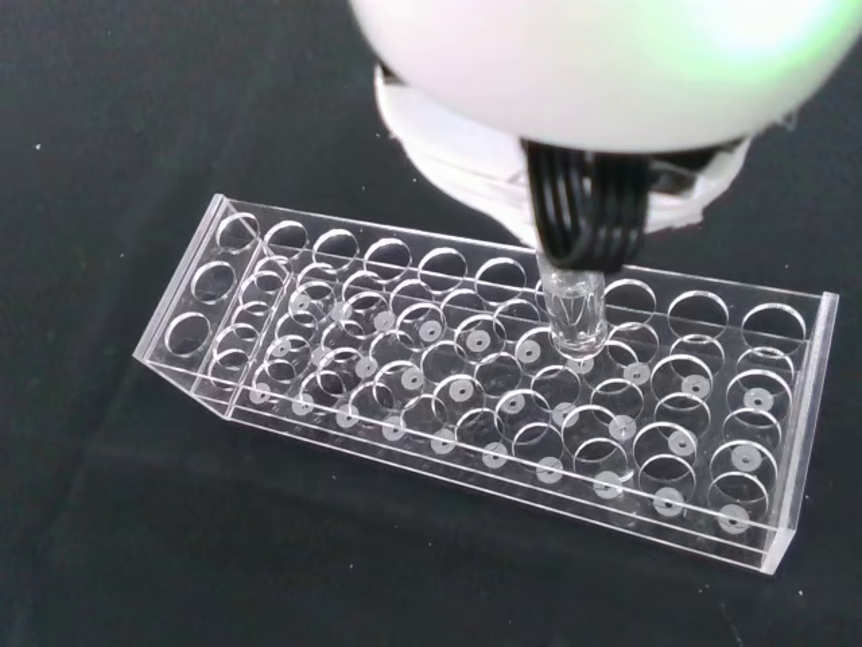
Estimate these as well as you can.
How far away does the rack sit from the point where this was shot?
It's about 33 cm away.

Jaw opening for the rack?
Roughly 10 cm.

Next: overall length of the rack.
My estimate is 24 cm.

